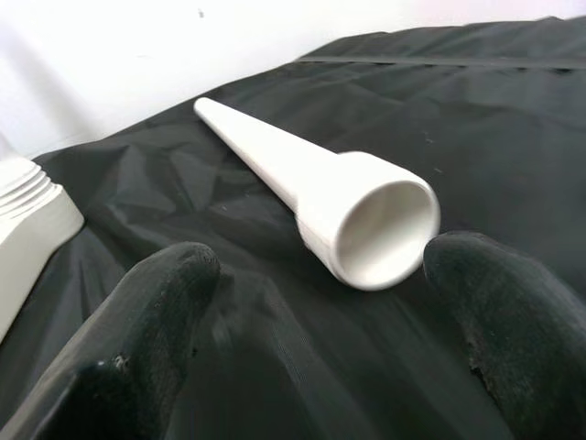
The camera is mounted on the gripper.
(1) The spot at pixel (310, 335) vs the spot at pixel (119, 328): is the first one farther from the camera? (Y/N)
Solution: Y
(2) From where this photo was taken, how far away is the spot at pixel (161, 401) in cm?
Solution: About 6.8 cm
(3) How far apart are the spot at pixel (284, 324) and the spot at pixel (161, 401) in real space, point to point in cm?
Solution: About 8.3 cm
(4) Is the spot at pixel (518, 385) or is the spot at pixel (284, 324) the farther one from the camera?
Solution: The spot at pixel (284, 324)
(5) depth from camera for the spot at pixel (145, 219)
[cm]
Solution: About 25.9 cm
